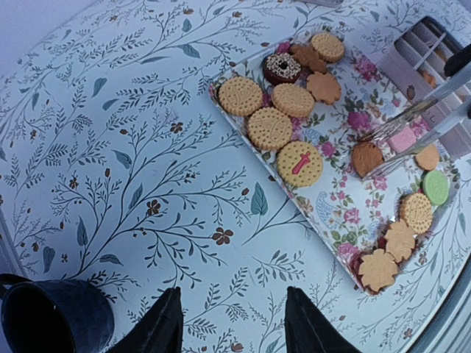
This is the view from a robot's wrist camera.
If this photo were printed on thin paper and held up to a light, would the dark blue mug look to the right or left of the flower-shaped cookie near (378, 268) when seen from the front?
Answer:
Left.
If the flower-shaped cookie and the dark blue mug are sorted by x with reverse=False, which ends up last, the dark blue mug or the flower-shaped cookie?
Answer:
The flower-shaped cookie.
